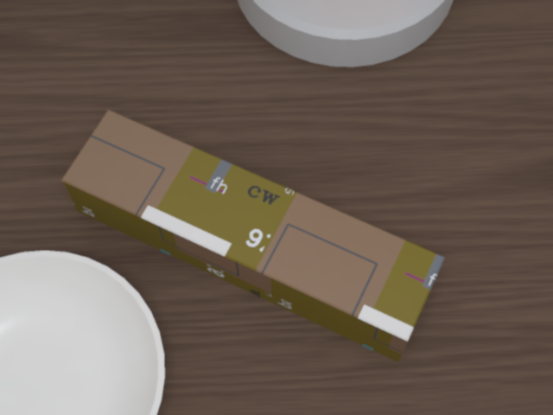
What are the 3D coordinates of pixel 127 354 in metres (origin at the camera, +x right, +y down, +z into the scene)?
(-0.074, 0.074, 0.439)

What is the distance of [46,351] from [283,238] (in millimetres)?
134

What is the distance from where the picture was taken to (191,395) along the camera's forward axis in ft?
1.444

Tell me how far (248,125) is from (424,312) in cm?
14.6

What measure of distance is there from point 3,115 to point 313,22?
187mm

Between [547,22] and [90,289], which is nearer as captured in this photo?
[90,289]

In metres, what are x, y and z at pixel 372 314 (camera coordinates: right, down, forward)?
(0.046, 0.050, 0.415)

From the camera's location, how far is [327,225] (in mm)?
435

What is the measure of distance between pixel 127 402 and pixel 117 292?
54mm

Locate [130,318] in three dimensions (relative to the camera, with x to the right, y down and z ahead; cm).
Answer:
(-7.3, 5.5, 43.8)

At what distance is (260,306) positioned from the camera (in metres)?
0.459

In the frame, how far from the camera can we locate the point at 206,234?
434mm

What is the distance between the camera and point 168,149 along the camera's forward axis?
1.489 feet

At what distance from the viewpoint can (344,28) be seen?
1.607 ft

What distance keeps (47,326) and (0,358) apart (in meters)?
0.028

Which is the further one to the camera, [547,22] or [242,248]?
[547,22]

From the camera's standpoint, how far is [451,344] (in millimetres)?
449

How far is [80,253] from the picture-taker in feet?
1.551

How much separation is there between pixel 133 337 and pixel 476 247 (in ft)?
0.612

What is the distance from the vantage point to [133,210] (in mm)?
440
